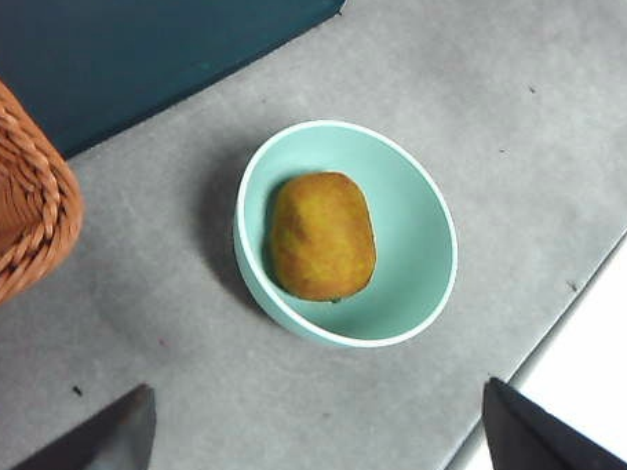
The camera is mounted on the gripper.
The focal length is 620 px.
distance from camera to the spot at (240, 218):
29.0 cm
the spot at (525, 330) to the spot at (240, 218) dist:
21.1 cm
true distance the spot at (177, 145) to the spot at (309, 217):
9.2 cm
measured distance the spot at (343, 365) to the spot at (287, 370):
3.3 cm
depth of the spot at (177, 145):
35.1 cm
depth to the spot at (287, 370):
32.7 cm
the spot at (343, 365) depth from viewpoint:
34.0 cm
